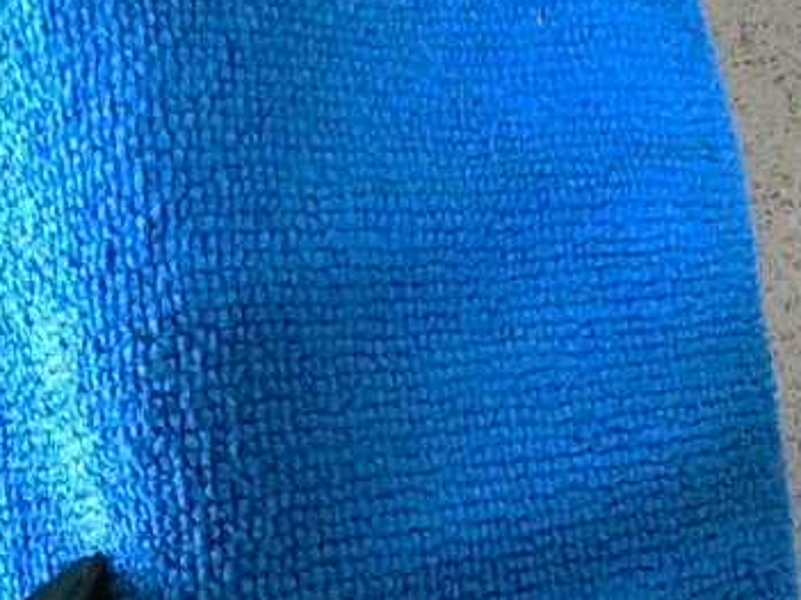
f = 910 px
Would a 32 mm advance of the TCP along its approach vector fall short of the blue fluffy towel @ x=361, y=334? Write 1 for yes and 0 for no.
0
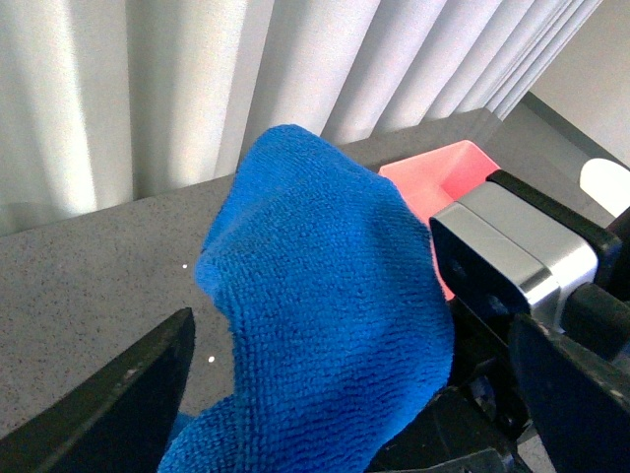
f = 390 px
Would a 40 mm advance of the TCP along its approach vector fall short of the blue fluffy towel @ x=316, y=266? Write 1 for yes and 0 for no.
0
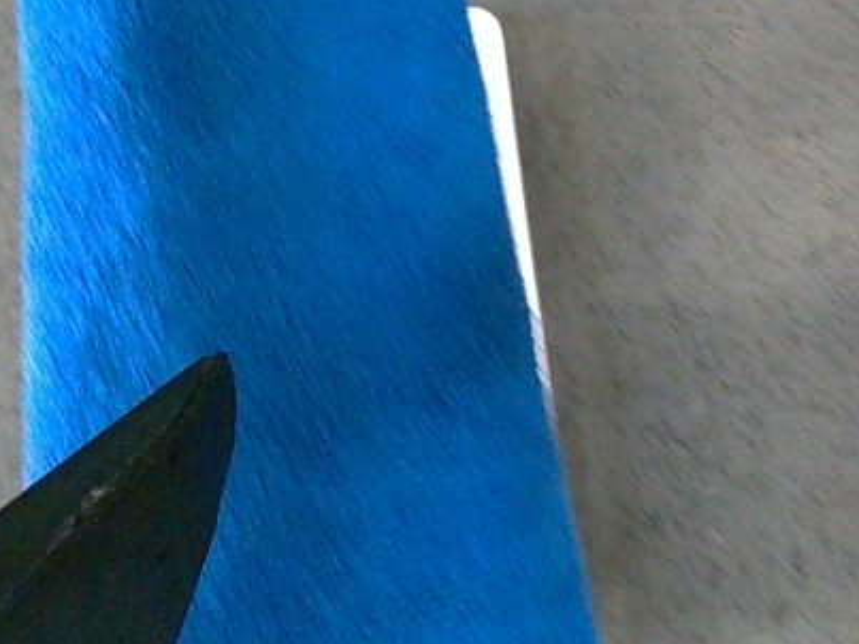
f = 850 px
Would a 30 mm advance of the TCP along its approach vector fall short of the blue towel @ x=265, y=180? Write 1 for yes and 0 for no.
1
